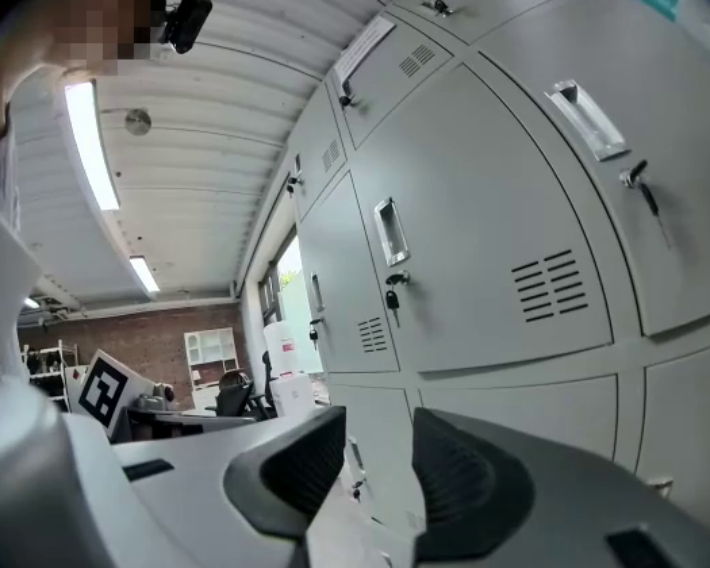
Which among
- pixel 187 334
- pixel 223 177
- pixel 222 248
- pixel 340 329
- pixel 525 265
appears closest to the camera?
pixel 525 265

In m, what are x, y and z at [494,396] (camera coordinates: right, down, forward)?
(0.168, 0.134, 0.190)

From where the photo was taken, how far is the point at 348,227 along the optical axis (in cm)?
42.8

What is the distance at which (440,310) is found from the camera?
0.256m

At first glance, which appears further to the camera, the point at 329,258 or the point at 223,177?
the point at 223,177

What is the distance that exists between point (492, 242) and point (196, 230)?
3312 millimetres

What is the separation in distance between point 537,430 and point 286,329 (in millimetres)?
1784

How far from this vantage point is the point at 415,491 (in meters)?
0.268

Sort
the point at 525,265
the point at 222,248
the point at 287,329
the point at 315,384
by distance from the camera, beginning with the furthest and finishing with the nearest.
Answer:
1. the point at 222,248
2. the point at 315,384
3. the point at 287,329
4. the point at 525,265

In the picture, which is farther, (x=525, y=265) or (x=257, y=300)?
(x=257, y=300)

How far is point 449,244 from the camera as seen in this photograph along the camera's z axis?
0.246 m

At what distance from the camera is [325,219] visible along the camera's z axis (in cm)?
50.5

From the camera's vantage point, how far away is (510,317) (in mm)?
184

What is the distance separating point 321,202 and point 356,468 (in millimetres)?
722

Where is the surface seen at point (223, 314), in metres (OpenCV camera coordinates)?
(-2.927, 0.611, 4.157)

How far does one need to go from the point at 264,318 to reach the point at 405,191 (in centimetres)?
402.5

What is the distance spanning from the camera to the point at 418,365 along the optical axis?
11.08 inches

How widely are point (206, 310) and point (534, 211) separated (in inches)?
203.44

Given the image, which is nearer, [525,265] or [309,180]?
[525,265]

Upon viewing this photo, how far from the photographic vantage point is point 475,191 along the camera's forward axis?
21.6 cm

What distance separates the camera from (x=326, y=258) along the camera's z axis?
1.636 feet

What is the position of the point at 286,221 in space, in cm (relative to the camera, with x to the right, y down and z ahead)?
(-84.5, -77.5, 245.2)

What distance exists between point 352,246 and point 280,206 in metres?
2.090
